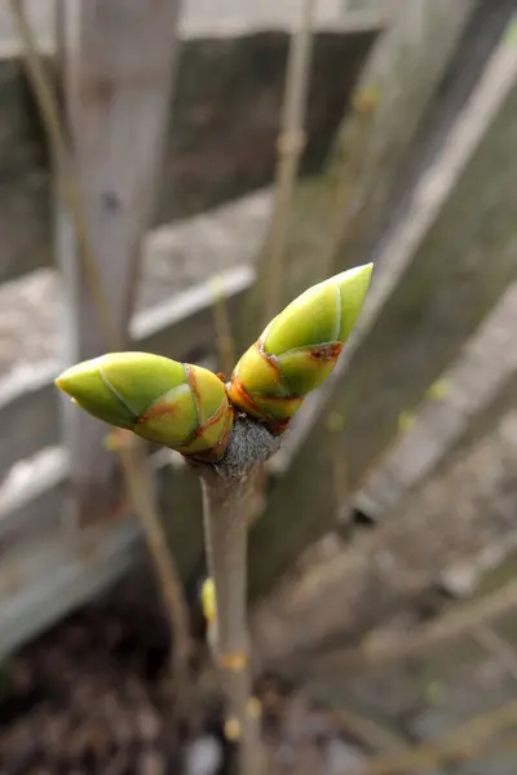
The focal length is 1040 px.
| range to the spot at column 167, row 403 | 7.8 cm. |
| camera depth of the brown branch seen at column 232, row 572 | 11.5 cm. |
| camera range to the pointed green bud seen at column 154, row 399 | 7.7 cm. |
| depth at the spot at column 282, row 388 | 8.2 cm. |
